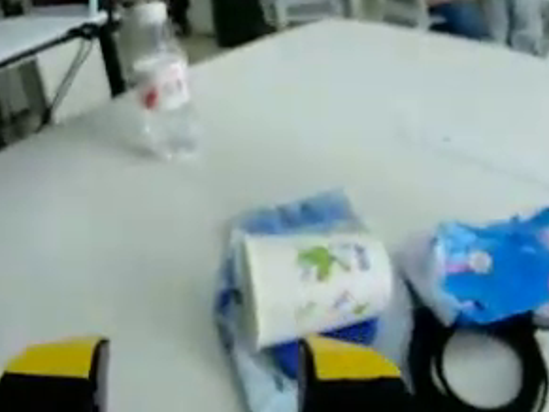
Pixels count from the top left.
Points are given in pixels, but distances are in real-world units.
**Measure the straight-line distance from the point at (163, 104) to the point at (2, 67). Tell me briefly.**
That's roughly 0.278 metres.

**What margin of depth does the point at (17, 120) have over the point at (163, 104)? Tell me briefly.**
Looks like 1.534 metres.

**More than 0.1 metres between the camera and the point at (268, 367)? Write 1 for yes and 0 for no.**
1

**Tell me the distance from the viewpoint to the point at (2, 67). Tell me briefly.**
About 0.443 metres from the camera.

